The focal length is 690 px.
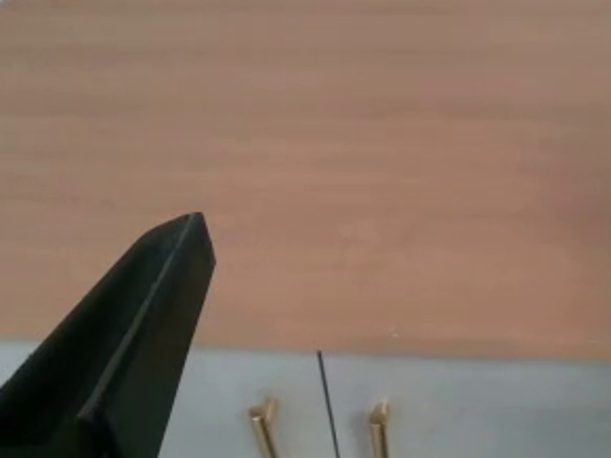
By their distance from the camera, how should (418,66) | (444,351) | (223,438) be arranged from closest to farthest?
(444,351) < (223,438) < (418,66)

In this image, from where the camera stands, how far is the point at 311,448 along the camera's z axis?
0.516m

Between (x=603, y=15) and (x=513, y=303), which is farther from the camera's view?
(x=603, y=15)

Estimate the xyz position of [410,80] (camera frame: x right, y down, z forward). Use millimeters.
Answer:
(99, -137, 638)

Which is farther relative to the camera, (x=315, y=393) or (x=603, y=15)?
(x=603, y=15)

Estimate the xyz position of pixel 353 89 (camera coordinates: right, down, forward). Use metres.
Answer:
(0.047, -0.127, 0.636)

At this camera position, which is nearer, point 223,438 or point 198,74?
point 223,438

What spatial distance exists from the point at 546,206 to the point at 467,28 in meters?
0.313

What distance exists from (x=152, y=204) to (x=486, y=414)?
28.2cm

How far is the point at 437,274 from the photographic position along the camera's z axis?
43.7 cm

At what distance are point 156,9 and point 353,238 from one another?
1.530 ft

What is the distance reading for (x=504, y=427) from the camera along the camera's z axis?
1.503 ft

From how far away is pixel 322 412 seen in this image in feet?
1.552

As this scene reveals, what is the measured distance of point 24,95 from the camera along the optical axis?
2.228 feet

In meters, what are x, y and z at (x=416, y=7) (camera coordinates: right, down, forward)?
(0.127, -0.249, 0.774)

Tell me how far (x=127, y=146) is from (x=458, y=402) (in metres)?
0.340

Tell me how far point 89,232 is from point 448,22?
43.8cm

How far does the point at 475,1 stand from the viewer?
77.5 cm

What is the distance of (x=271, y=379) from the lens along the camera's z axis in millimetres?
447

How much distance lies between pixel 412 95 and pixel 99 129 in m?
0.270

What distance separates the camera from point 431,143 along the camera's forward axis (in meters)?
0.553

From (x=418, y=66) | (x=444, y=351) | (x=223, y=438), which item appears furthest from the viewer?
(x=418, y=66)

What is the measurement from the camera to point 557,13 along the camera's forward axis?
0.735 meters
